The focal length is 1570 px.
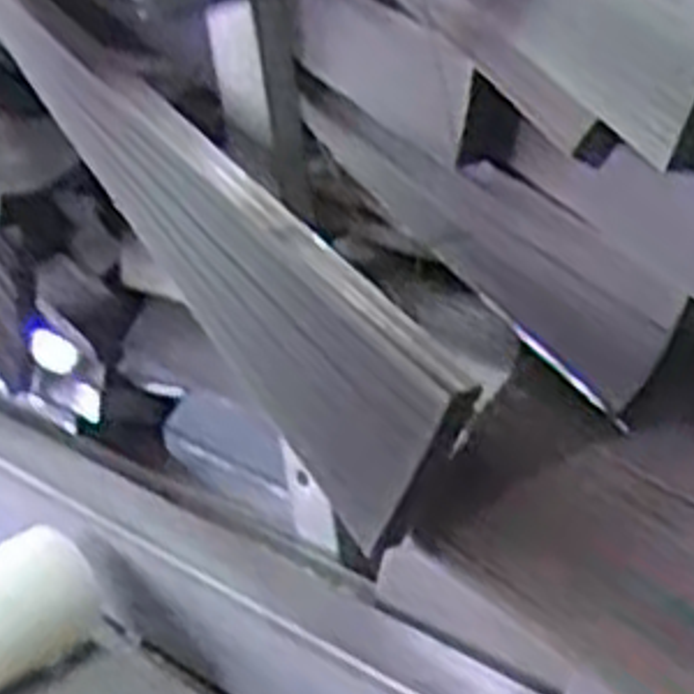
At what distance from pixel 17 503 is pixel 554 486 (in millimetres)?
520

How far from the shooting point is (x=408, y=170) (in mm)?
738

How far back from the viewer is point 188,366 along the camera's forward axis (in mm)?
1067

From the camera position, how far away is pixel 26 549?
3.253 ft

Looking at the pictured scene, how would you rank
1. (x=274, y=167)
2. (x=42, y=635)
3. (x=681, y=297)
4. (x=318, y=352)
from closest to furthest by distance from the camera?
(x=681, y=297), (x=318, y=352), (x=274, y=167), (x=42, y=635)

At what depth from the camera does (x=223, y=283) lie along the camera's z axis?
78.1cm

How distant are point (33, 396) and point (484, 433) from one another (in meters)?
0.525

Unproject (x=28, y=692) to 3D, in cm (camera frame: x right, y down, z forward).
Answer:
(-19.4, 21.1, 94.3)

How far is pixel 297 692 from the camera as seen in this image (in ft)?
2.915

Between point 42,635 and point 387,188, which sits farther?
point 42,635

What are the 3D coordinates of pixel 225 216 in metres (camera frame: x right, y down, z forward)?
(-0.060, -0.064, 0.774)

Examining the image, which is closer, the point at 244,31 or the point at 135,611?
the point at 244,31

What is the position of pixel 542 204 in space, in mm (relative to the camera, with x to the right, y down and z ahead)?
(84, -61, 691)

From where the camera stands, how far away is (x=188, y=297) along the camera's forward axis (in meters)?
0.786

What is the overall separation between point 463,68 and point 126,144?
0.217 m

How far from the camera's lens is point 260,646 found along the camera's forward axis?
88.7cm

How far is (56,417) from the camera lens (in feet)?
3.790

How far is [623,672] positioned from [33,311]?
63.5 cm

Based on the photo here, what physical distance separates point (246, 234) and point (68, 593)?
1.075ft

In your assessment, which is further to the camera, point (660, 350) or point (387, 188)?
point (387, 188)

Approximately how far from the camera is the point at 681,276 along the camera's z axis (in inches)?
24.97

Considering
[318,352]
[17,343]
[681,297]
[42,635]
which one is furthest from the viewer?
[17,343]

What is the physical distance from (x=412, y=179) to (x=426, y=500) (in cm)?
14.8
